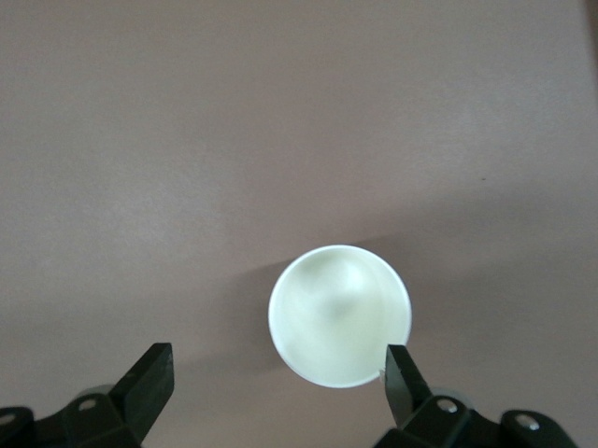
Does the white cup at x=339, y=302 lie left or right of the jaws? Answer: right
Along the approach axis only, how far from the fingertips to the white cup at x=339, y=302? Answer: approx. 0.11 metres
